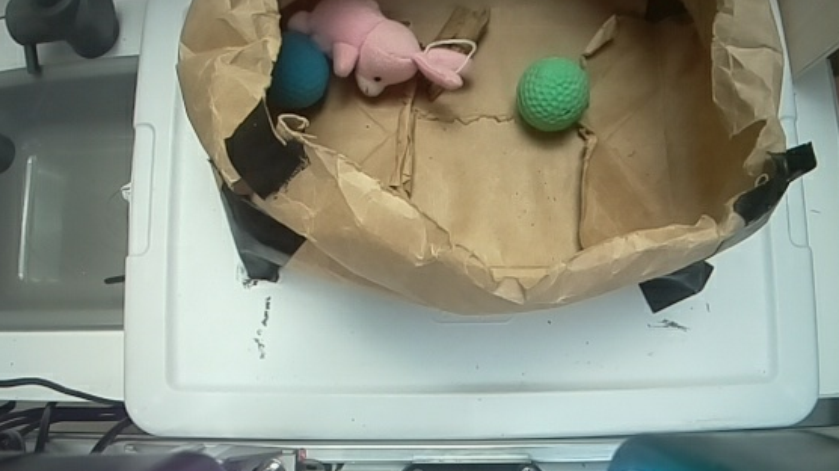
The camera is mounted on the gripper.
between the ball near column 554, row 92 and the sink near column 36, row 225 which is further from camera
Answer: sink
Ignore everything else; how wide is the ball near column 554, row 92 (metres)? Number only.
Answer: 0.039
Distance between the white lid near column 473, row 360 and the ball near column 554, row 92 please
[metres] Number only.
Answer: 0.153
